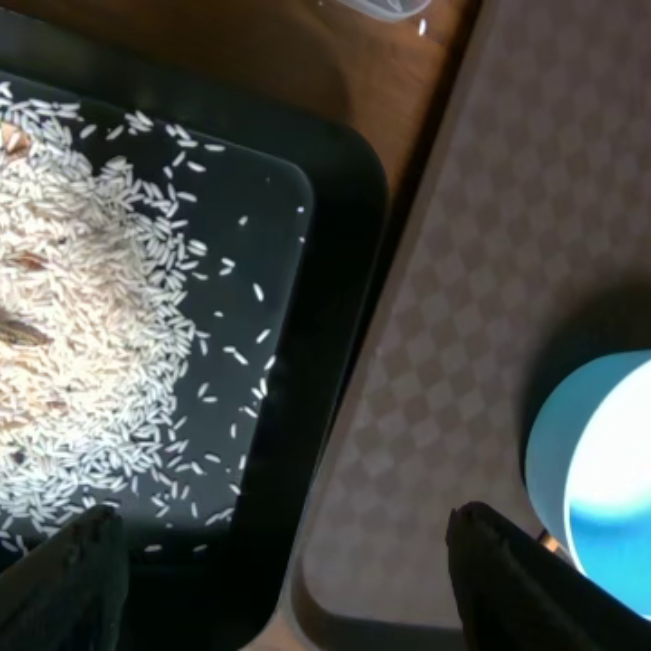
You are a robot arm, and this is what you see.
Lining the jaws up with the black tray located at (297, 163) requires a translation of 0.006 m right and 0.031 m up.
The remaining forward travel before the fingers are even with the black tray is 0.148 m.
